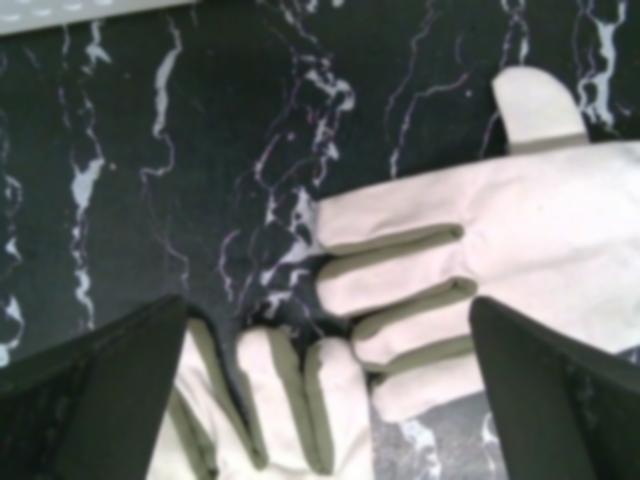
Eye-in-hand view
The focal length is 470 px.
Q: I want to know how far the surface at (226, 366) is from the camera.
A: 26.7 centimetres
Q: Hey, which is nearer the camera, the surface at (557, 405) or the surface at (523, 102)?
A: the surface at (557, 405)
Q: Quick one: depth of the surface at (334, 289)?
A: 25.6 centimetres
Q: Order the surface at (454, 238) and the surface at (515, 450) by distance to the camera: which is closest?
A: the surface at (515, 450)
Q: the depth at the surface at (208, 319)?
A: 26.6 centimetres
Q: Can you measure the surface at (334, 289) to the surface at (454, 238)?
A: 7.3 centimetres
